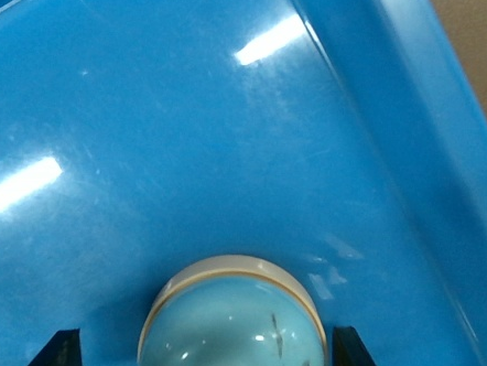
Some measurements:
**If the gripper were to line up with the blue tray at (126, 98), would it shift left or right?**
left

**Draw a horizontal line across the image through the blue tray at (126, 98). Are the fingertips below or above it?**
below

